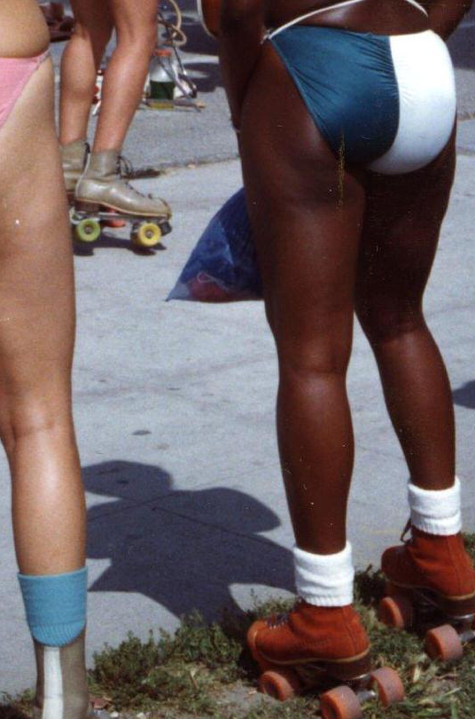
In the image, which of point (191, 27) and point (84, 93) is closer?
point (84, 93)

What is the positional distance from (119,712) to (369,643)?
55 centimetres

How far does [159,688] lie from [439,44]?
1.30 meters

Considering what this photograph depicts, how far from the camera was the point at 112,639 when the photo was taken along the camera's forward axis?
13.6 feet

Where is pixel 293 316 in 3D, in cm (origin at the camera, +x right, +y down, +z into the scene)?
(10, -8, 380)

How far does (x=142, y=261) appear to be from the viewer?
6.90 m

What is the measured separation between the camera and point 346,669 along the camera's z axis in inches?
153

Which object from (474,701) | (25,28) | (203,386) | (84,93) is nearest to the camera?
(25,28)

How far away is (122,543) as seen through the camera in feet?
15.2

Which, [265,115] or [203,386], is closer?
[265,115]

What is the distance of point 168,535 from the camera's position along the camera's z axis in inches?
184

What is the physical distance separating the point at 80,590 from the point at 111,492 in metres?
1.45

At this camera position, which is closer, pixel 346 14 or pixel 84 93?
pixel 346 14

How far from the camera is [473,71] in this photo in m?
10.1

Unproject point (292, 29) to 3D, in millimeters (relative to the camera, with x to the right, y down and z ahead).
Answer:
(99, -594, 3715)

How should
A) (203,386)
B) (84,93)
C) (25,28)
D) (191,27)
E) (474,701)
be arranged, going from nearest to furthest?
1. (25,28)
2. (474,701)
3. (203,386)
4. (84,93)
5. (191,27)

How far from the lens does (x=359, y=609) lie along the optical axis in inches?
170

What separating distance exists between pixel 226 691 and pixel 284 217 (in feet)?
2.99

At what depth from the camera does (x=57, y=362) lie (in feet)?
11.2

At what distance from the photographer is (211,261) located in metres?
4.05

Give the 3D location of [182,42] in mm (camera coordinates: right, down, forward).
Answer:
(-270, -1574, 10229)

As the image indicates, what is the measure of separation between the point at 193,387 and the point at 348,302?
1.88 meters

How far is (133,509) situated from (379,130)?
1.43 metres
